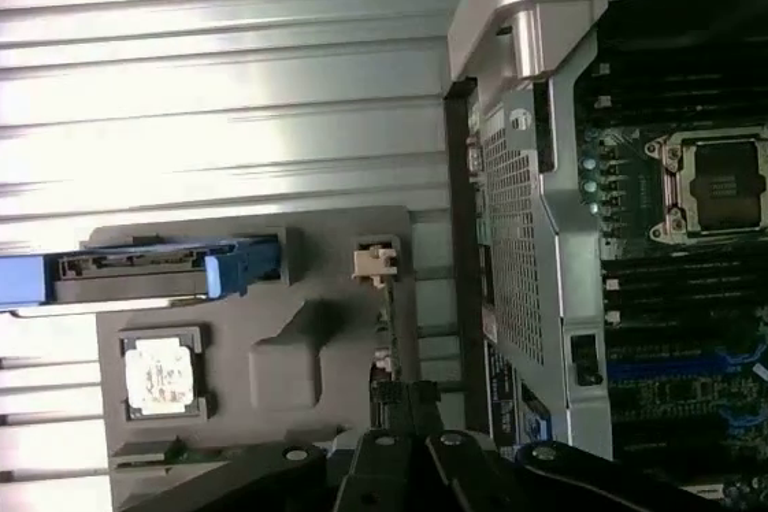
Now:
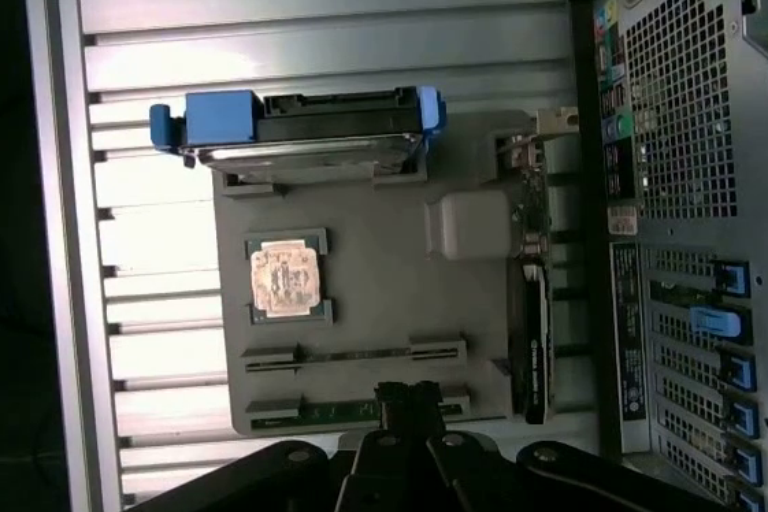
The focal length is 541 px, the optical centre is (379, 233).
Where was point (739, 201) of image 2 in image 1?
[544, 353]
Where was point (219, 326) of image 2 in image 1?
[101, 417]
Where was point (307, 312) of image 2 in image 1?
[181, 409]
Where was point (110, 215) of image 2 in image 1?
out of view
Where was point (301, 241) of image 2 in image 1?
[176, 339]
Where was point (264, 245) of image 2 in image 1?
[139, 344]
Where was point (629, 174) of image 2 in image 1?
[491, 281]
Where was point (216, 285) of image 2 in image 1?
[98, 378]
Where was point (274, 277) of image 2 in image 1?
[148, 375]
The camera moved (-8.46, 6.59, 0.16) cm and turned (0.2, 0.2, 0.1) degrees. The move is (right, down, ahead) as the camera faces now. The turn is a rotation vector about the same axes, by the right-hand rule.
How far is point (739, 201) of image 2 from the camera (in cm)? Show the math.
Match in image 1: (544, 353)
Lens distortion: small
Corrected for the turn = (544, 353) rotated by (-0.2, -0.2, -0.1) degrees = (542, 355)
Disparity in x = 542 - 739 = -197 px
Pixels from centre = 542 - 379 = 163 px
Depth = (focal length * move right - pixels from centre * move ahead) / disparity = (541 * (-8.46) - 163 * 0.16) / (-197) = (-4576.86 - 26.08) / (-197) = -4602.94 / (-197) = 23.4 cm
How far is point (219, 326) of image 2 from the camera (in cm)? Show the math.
Match in image 1: (101, 417)
Lens distortion: small
Corrected for the turn = (101, 417) rotated by (-0.2, -0.2, -0.1) degrees = (99, 420)
Disparity in x = 99 - 219 = -120 px
Pixels from centre = 99 - 379 = -280 px
Depth = (focal length * move right - pixels from centre * move ahead) / disparity = (541 * (-8.46) - (-280) * 0.16) / (-120) = (-4576.86 - (-44.8)) / (-120) = -4532.06 / (-120) = 37.8 cm
